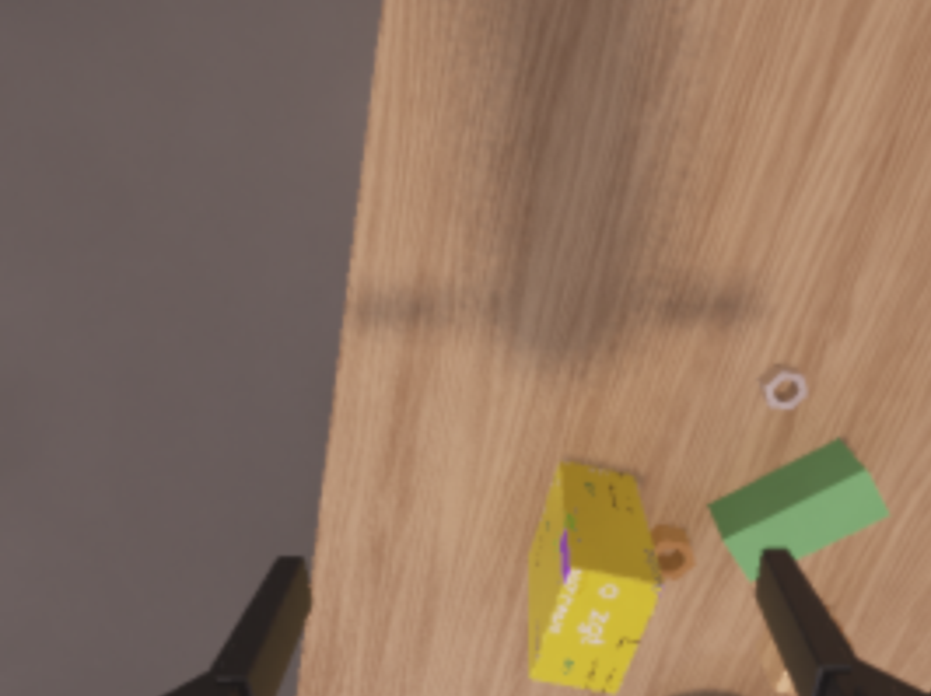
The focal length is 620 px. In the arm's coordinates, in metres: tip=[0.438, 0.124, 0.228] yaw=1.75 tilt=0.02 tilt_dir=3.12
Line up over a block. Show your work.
Block: pixel (799, 508)
Going straight down, the gripper lands at: (529, 329)
Offset right in the image ≈ 0.134 m
Offset up in the image ≈ -0.087 m
Image right, in the arm's axes = (cos(yaw), sin(yaw)) = (cos(1.75), sin(1.75)) = (-0.178, 0.984)
Image up, in the arm's axes = (-sin(yaw), cos(yaw)) = (-0.984, -0.178)
Move = offset right * image right + offset up * image up = 0.134 * (-0.178, 0.984) + (-0.087) * (-0.984, -0.178) = (0.062, 0.147) m
New position = tip + move = (0.438, 0.124) + (0.062, 0.147) = (0.500, 0.271) m
Length of the move = sqrt(0.062^2 + 0.147^2) = 0.160 m
Lined up already (within 0.02 m)? 0.160 >= 0.02, so no
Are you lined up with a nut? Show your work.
Nut: pixel (789, 393)
Going straight down, the gripper lands at: (529, 329)
Offset right in the image ≈ 0.131 m
Offset up in the image ≈ -0.035 m
Image right, in the arm's axes = (cos(yaw), sin(yaw)) = (cos(1.75), sin(1.75)) = (-0.178, 0.984)
Image up, in the arm's axes = (-sin(yaw), cos(yaw)) = (-0.984, -0.178)
Move = offset right * image right + offset up * image up = 0.131 * (-0.178, 0.984) + (-0.035) * (-0.984, -0.178) = (0.011, 0.135) m
New position = tip + move = (0.438, 0.124) + (0.011, 0.135) = (0.449, 0.259) m
Length of the move = sqrt(0.011^2 + 0.135^2) = 0.135 m
Lined up (within 0.02 m)? 0.135 >= 0.02, so no
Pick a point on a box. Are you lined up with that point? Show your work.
Box: pixel (589, 582)
Going straight down, the gripper lands at: (529, 329)
Offset right in the image ≈ 0.024 m
Offset up in the image ≈ -0.083 m
Image right, in the arm's axes = (cos(yaw), sin(yaw)) = (cos(1.75), sin(1.75)) = (-0.178, 0.984)
Image up, in the arm's axes = (-sin(yaw), cos(yaw)) = (-0.984, -0.178)
Move = offset right * image right + offset up * image up = 0.024 * (-0.178, 0.984) + (-0.083) * (-0.984, -0.178) = (0.077, 0.038) m
New position = tip + move = (0.438, 0.124) + (0.077, 0.038) = (0.515, 0.162) m
Length of the move = sqrt(0.077^2 + 0.038^2) = 0.086 m
Lined up (within 0.02 m)? 0.086 >= 0.02, so no
